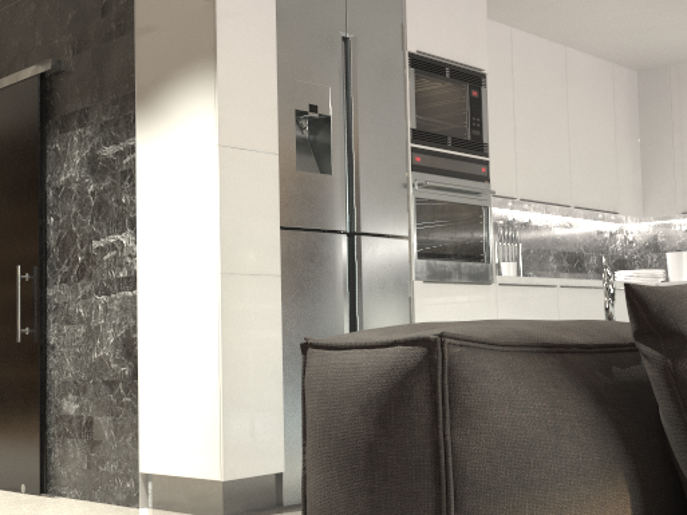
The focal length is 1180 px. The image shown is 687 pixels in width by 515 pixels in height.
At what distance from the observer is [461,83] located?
6036mm

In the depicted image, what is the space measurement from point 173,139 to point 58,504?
1.71 m

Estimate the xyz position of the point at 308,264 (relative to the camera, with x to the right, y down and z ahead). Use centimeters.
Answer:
(-14, 3, 510)

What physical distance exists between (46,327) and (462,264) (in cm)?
203

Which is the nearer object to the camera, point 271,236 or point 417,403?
point 417,403

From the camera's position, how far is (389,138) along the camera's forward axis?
5.55m

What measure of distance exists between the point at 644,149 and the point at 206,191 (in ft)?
13.6

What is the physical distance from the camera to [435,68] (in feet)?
19.3

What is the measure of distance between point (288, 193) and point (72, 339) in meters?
1.33

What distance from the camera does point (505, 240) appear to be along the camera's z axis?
6.90 m

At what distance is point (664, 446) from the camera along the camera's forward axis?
4.57 feet

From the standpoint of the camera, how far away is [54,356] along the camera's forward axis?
5.76 meters

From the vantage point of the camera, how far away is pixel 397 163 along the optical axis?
559 cm

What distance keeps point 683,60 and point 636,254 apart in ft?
4.78

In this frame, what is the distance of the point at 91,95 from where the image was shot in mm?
5552

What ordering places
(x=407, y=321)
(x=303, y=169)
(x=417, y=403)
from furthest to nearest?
(x=407, y=321) → (x=303, y=169) → (x=417, y=403)

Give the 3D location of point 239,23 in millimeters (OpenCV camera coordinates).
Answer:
(-418, -956, 4882)

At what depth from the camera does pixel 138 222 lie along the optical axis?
5203 mm

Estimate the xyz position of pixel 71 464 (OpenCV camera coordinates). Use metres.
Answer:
(-1.23, 0.95, 5.60)

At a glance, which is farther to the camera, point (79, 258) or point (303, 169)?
point (79, 258)

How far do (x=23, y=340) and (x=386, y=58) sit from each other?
87.5 inches

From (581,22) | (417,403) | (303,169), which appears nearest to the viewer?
(417,403)

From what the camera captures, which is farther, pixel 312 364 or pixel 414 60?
pixel 414 60
